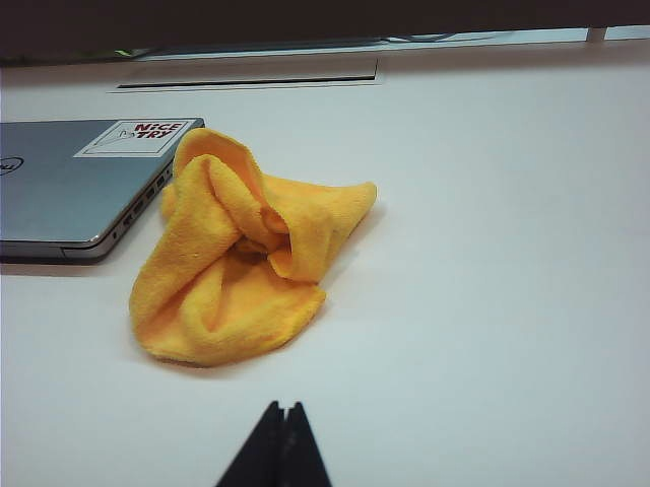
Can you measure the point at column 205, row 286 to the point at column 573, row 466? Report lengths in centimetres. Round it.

21

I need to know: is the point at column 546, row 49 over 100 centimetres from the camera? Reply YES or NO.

NO

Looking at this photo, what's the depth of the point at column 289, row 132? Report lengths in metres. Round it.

0.50

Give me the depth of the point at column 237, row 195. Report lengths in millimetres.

300

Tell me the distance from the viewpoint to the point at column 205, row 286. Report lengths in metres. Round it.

0.28

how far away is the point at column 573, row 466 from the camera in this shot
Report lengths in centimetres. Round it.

20

